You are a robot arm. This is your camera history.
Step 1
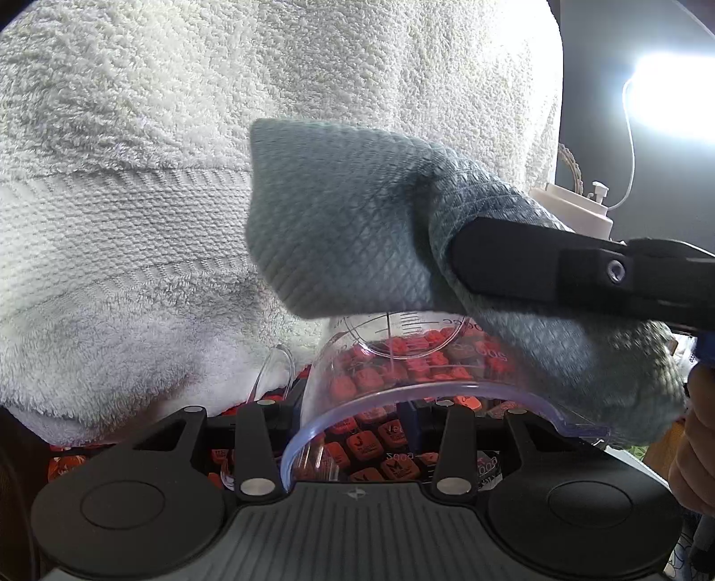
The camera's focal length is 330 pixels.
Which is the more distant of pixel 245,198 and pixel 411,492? pixel 245,198
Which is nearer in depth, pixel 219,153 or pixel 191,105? pixel 191,105
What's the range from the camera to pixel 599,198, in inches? 14.4 inches
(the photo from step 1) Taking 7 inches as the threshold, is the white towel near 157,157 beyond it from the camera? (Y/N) N
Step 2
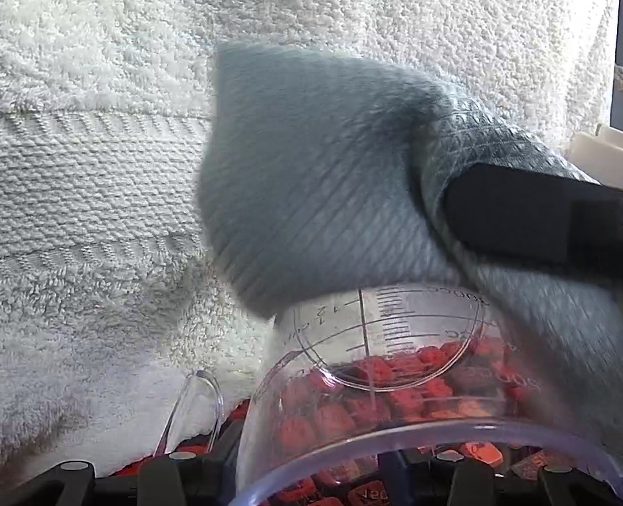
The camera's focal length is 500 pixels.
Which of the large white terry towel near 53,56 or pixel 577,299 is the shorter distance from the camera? pixel 577,299
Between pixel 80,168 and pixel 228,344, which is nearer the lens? pixel 80,168
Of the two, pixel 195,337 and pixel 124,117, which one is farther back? pixel 195,337
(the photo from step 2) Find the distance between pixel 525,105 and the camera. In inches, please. 12.0 inches
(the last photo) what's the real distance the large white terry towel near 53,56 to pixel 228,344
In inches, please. 5.8 inches
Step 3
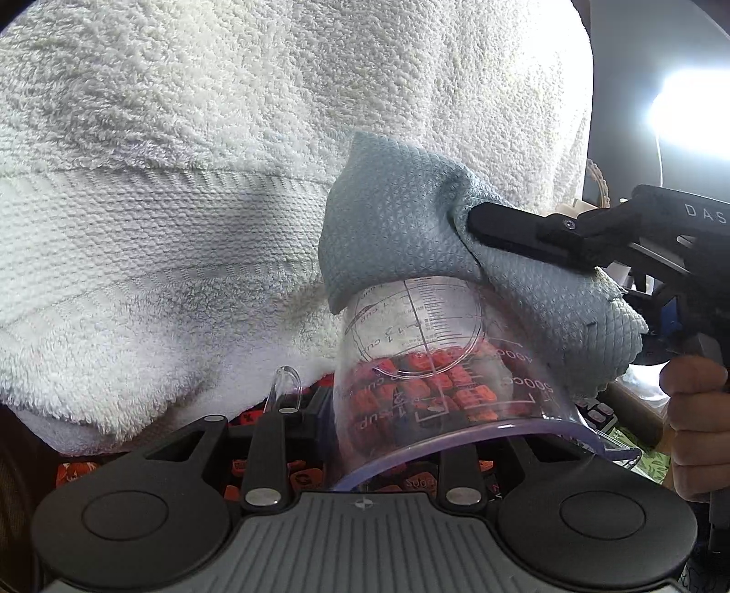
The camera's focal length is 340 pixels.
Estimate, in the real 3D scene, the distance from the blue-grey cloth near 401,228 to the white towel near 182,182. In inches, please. 3.2 inches
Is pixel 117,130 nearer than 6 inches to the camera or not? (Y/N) Y
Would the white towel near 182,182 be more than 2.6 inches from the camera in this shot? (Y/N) Y
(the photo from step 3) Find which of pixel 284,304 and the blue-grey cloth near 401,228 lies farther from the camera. pixel 284,304
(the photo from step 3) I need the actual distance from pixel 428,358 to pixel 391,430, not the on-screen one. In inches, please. 0.8 inches
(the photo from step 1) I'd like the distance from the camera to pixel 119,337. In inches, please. 4.7 inches
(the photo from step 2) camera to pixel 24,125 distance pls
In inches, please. 4.9 inches
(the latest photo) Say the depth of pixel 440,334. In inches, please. 3.6 inches
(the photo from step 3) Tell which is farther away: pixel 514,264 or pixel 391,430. pixel 514,264
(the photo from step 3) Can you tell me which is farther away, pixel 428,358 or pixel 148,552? pixel 428,358
